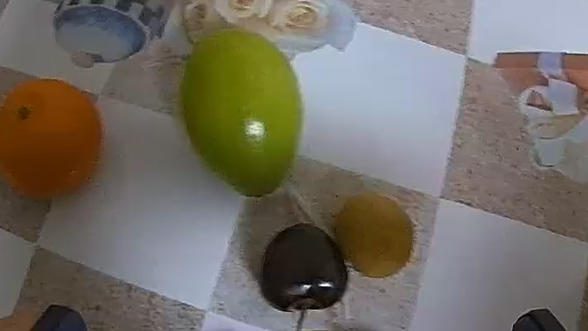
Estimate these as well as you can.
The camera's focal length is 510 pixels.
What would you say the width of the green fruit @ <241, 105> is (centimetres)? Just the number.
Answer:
3.8
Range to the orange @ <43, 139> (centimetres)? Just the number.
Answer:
14.3
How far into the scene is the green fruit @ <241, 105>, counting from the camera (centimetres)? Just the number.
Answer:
14.8
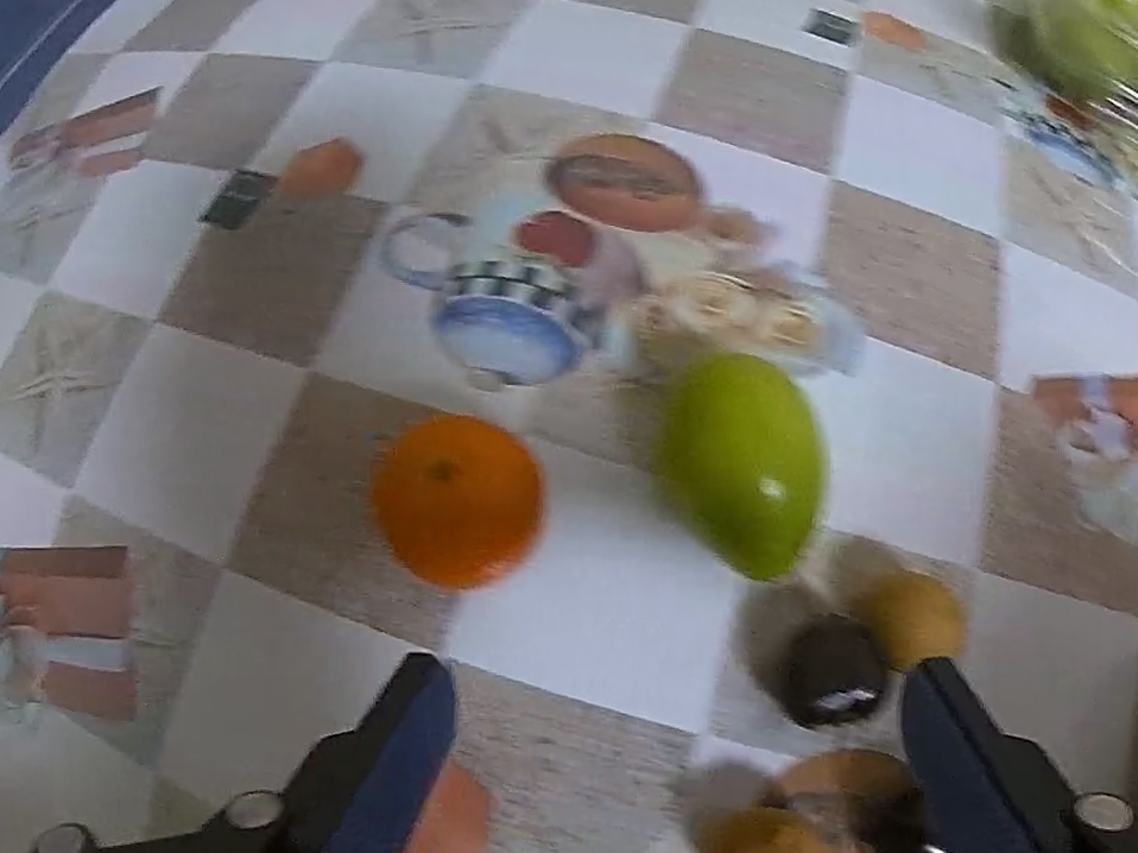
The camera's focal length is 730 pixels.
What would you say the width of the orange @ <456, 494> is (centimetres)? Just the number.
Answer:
3.8
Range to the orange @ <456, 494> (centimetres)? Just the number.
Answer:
14.9
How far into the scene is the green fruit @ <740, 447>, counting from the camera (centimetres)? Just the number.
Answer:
15.9
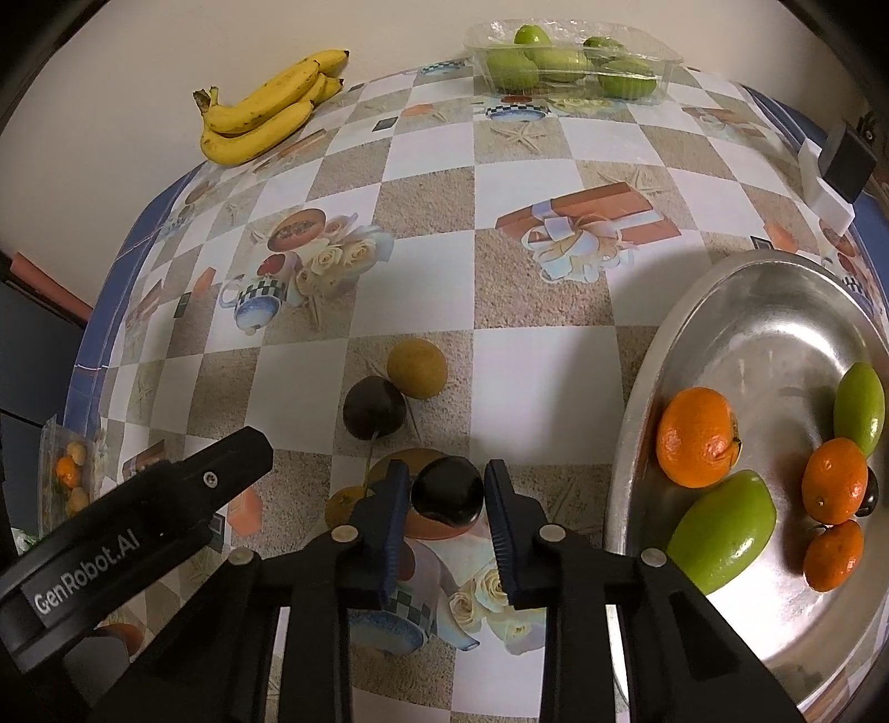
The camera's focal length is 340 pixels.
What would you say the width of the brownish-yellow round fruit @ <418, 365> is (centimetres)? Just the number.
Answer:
2.6
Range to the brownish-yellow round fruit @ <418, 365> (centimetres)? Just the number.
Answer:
13.4
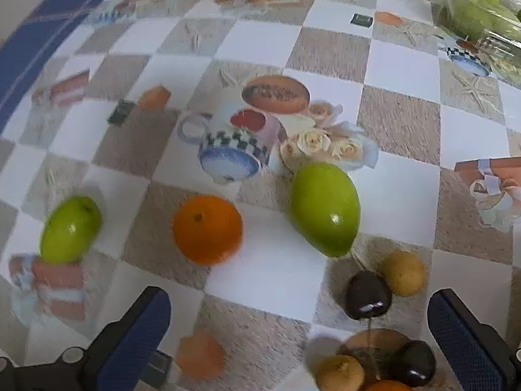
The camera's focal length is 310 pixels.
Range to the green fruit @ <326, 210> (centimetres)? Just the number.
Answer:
16.0
